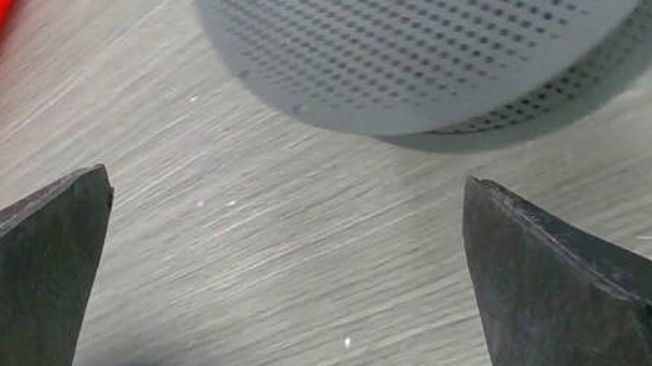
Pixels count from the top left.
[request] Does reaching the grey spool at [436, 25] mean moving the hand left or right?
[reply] Right
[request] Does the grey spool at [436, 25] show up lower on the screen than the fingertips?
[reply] No
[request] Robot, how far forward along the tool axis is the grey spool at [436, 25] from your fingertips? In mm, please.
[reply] 71 millimeters
